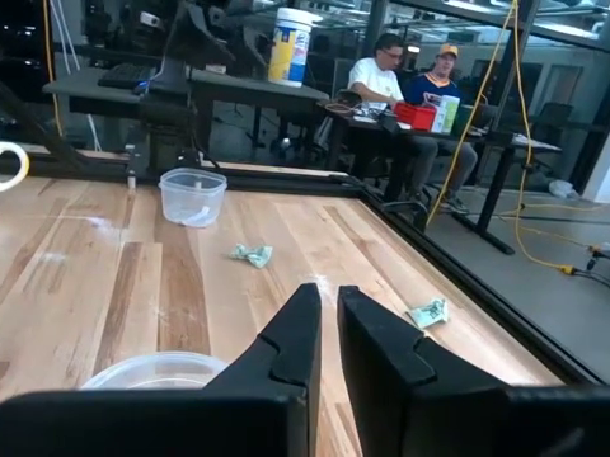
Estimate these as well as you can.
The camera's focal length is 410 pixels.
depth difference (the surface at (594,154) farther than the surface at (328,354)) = 3.753 m
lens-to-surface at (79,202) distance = 0.574 m
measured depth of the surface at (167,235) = 0.532 m
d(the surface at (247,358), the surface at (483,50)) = 4.250 m
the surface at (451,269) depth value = 0.563 m
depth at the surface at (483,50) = 3.674 m
